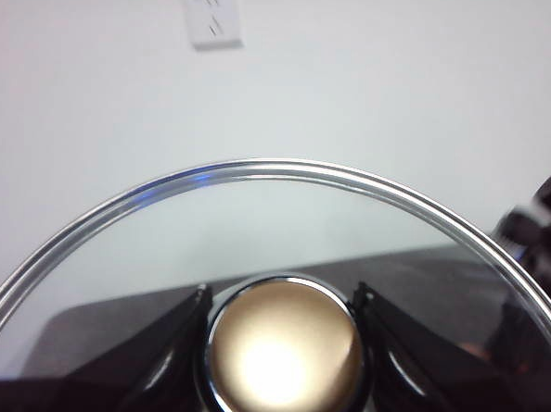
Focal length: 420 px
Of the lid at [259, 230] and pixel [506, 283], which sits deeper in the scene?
The lid at [259, 230].
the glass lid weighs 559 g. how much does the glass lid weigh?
the glass lid weighs 559 g.
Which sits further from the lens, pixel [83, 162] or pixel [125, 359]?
Pixel [83, 162].
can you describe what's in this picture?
a round glass lid with a shiny metal rim fills the lower part of the view, with a tan-topped knob at the bottom. behind it there's a pale wall with a white outlet near the top, and a dark surface below. some blurry dark objects sit at the right edge.
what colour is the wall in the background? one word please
white
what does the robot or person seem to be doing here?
it looks like a glass lid is being held or moved by its knob.
